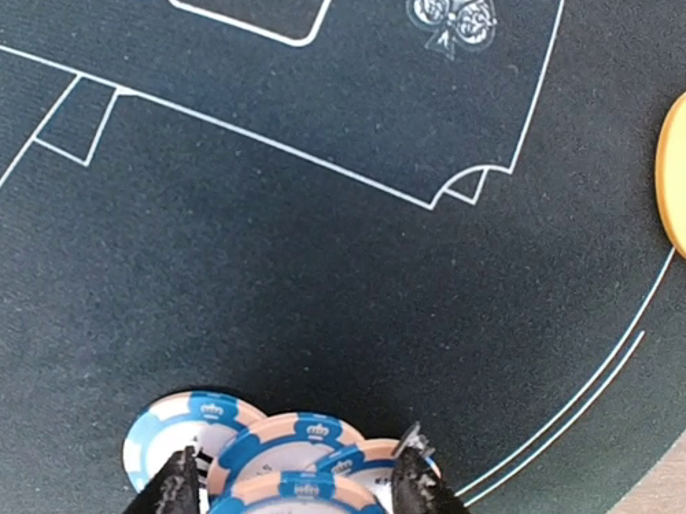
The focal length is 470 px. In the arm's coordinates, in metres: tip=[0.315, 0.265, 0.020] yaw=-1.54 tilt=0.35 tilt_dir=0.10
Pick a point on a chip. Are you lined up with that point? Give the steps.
Chip: at (287, 513)
Where the gripper would land: (294, 471)
Gap right in the image ~ -0.001 m
Gap up in the image ~ 0.004 m
Image right, in the arm's axes = (cos(yaw), sin(yaw)) = (cos(-1.54), sin(-1.54)) = (0.031, -1.000)
Image up, in the arm's axes = (-sin(yaw), cos(yaw)) = (1.000, 0.031)
Move = gap right * image right + gap up * image up = -0.001 * (0.031, -1.000) + 0.004 * (1.000, 0.031) = (0.004, 0.001) m
Goal = tip + move = (0.315, 0.265) + (0.004, 0.001) = (0.319, 0.266) m
Distance to move = sqrt(0.004**2 + 0.001**2) = 0.004 m
Lined up (within 0.02 m)? 0.004 < 0.02, so yes
